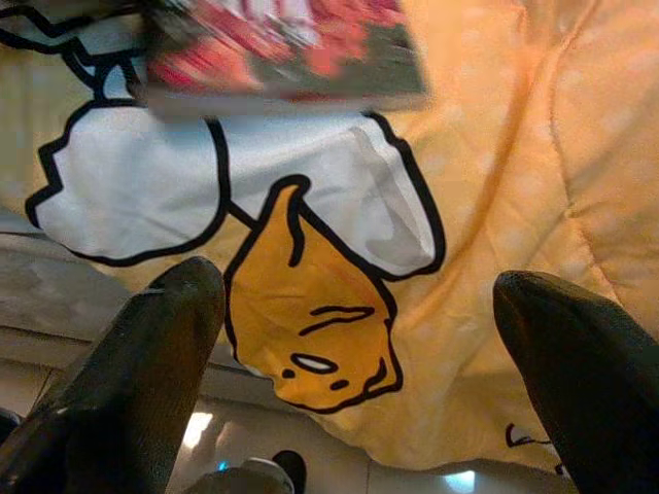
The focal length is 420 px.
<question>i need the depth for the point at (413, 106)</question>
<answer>20.4 cm.</answer>
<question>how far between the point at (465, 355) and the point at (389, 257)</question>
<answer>7.7 cm.</answer>
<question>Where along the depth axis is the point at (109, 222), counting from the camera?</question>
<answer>21.4 cm.</answer>
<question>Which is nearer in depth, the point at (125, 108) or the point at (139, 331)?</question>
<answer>The point at (139, 331).</answer>
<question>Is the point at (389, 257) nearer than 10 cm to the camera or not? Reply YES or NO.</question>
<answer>NO.</answer>
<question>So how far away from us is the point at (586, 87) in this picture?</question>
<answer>18.8 cm.</answer>
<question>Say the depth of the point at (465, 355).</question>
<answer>24.0 cm.</answer>
